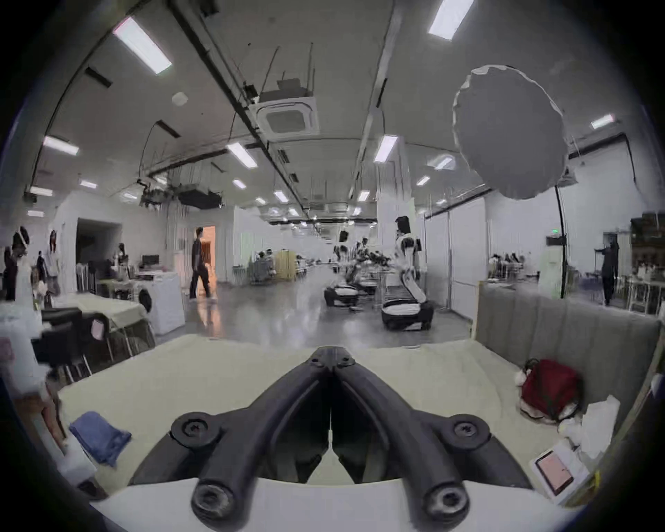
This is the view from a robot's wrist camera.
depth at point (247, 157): 12.9 ft.
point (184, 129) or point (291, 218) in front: Point (184, 129).
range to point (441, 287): 11.2 ft.
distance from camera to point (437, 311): 10.3 ft.
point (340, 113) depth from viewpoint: 15.2 ft.
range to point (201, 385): 2.0 ft.
